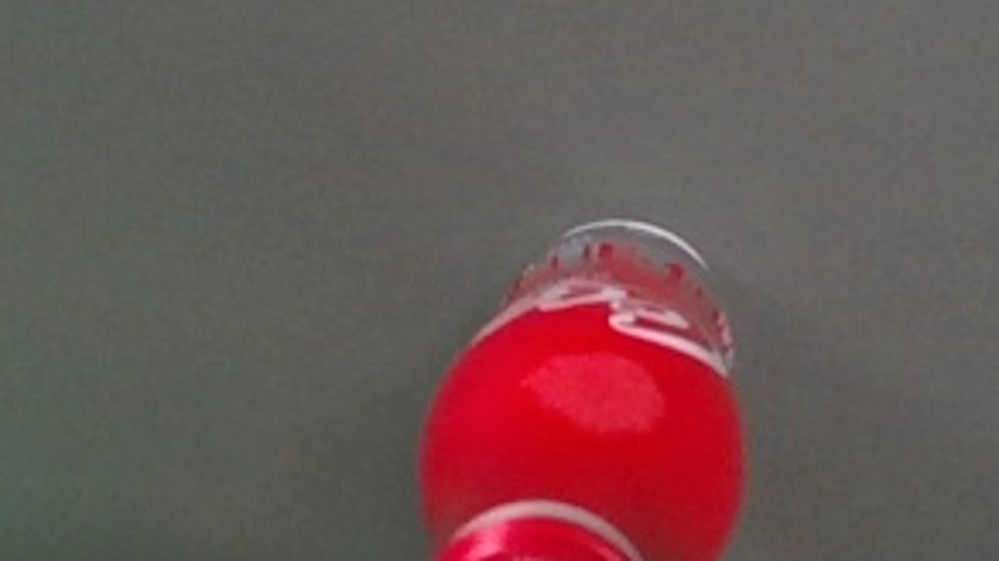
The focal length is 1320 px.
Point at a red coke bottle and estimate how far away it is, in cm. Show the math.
Pixel: (586, 425)
Opposite edges: (422, 498), (728, 535)
Span in pixels = √((728 - 422)² + (535 - 498)²) = 308 px
True span ≈ 4.6 cm
Depth = focal length × true span / span in pixels = 1320 × 4.6 / 308 = 19.7 cm
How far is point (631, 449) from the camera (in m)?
0.185
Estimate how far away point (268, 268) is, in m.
0.311
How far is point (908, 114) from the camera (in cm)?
29.7
